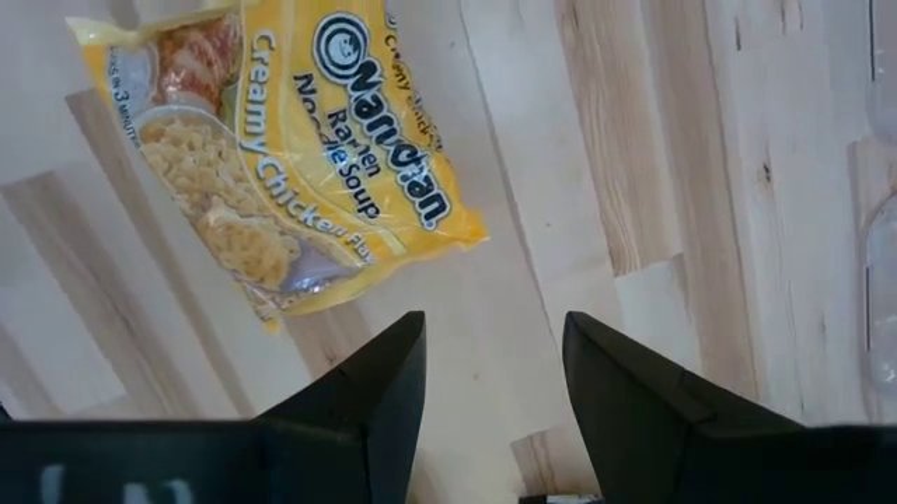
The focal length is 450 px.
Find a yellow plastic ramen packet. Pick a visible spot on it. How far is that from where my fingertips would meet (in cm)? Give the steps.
Where the fingertips would meet: at (502, 331), depth: about 10.9 cm
Yellow plastic ramen packet: at (262, 98), depth: about 16.0 cm
Ahead = object depth - fingertip depth = 16.0 - 10.9 = 5.1 cm
Right of the fingertips: about -8.0 cm
Down from the fingertips: about -7.4 cm
Distance = sqrt(ahead^2 + right^2 + down^2) = sqrt(5.1^2 + (-8.0)^2 + (-7.4)^2) = 12.0 cm
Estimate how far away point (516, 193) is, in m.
0.23
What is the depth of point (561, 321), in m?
0.26
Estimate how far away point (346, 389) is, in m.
0.07
